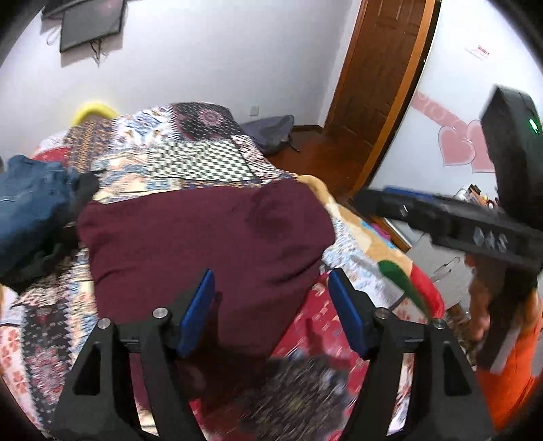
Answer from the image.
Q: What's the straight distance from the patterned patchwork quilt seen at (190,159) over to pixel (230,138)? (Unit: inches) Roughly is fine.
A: About 7 inches
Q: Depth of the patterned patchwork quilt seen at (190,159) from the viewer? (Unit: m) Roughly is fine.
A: About 0.49 meters
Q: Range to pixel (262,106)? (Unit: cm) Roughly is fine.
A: About 157 centimeters
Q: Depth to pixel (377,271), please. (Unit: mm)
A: About 271 millimeters
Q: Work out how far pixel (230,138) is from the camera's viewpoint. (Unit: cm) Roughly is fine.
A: About 62 centimeters
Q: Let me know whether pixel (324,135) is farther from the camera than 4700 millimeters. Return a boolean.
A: False
